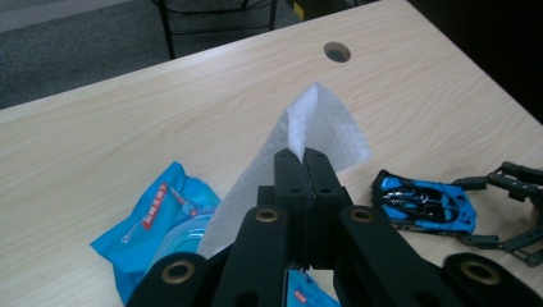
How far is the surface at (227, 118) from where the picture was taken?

Around 0.380 m

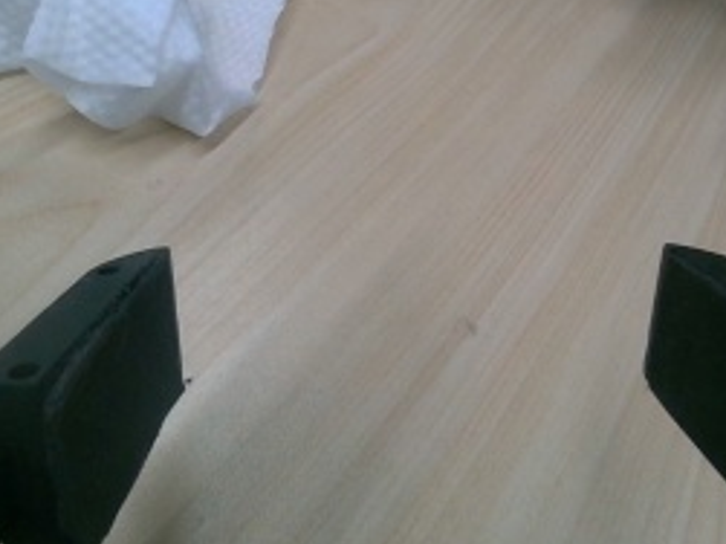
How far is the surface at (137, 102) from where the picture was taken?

Around 0.149 m

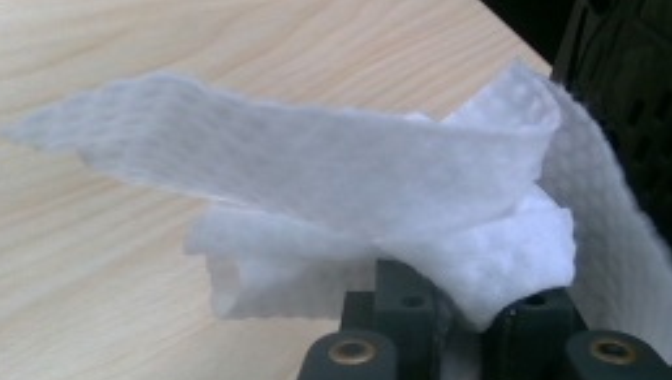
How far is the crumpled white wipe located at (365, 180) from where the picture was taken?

Around 0.090 m

